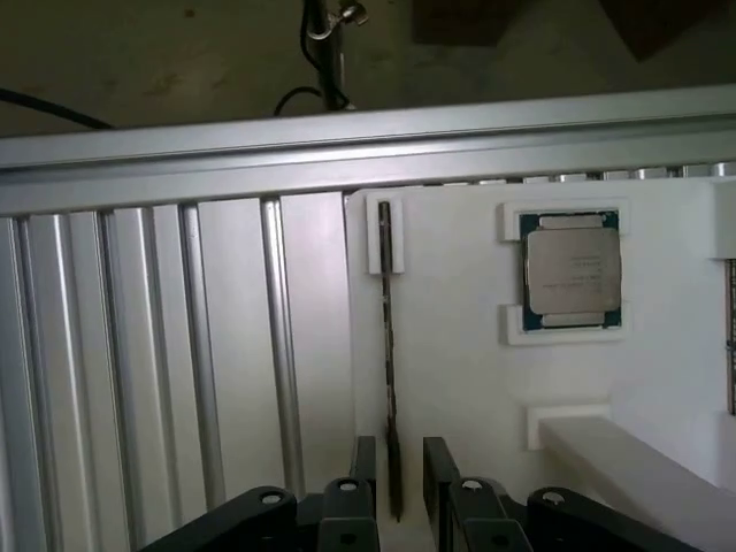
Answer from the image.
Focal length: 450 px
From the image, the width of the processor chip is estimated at 4 centimetres.
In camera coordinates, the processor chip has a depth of 20 centimetres.
